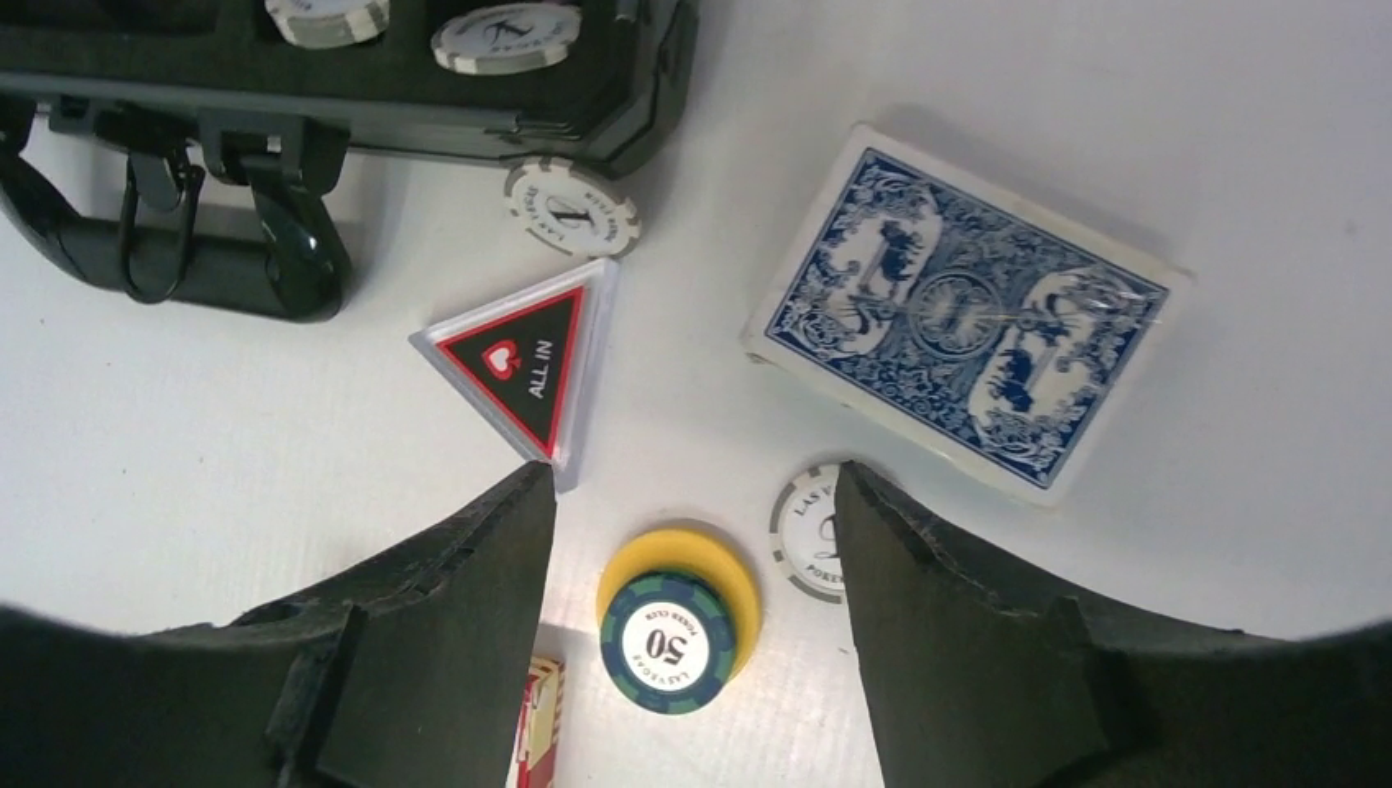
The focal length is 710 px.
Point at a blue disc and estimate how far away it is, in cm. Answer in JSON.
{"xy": [668, 627], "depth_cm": 20.3}
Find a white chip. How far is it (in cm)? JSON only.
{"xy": [567, 206], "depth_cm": 19.7}
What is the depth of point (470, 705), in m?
0.094
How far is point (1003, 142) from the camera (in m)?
0.190
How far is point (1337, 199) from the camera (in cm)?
17.2
